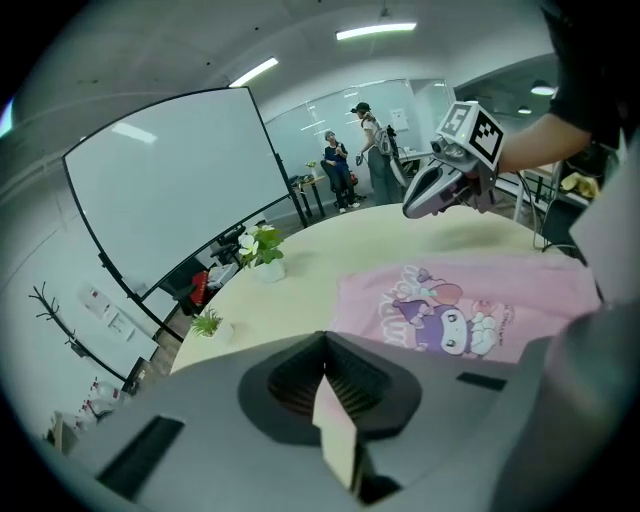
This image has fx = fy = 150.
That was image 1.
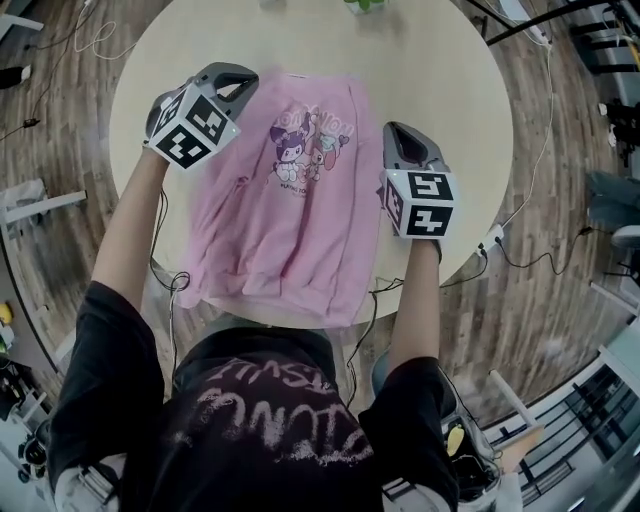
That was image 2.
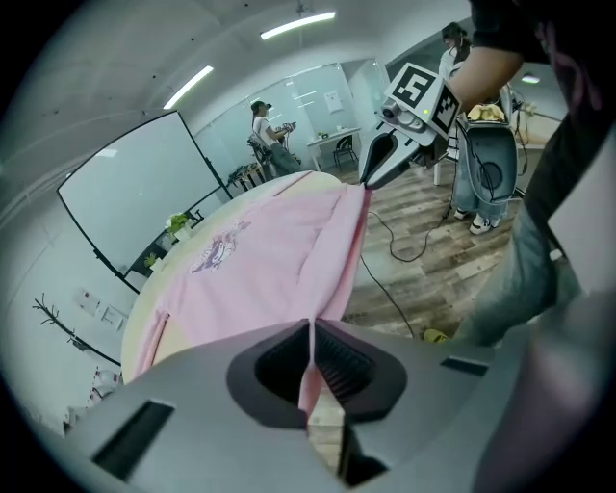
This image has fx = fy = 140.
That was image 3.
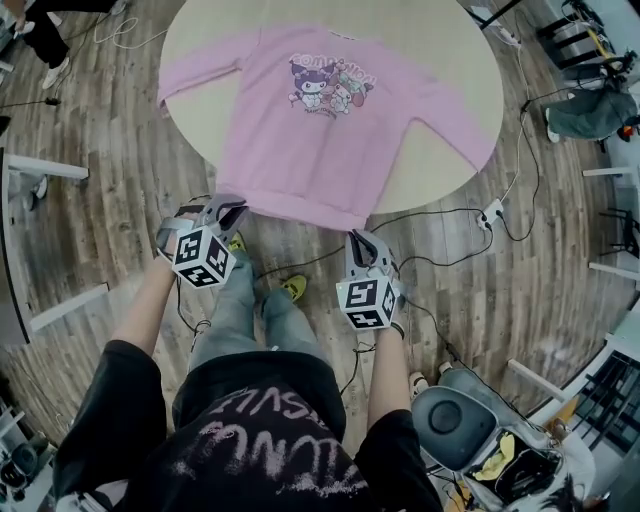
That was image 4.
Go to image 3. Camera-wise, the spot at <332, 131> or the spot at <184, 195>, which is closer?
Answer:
The spot at <184, 195>
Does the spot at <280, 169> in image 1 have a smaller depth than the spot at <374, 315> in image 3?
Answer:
No
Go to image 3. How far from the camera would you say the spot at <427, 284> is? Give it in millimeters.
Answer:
Roughly 743 millimetres
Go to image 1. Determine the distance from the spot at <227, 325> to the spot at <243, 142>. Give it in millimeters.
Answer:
Roughly 1044 millimetres
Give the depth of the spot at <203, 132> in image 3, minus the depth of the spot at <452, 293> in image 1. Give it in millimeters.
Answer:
2412 millimetres
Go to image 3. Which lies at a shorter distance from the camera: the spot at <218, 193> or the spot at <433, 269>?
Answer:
The spot at <433, 269>
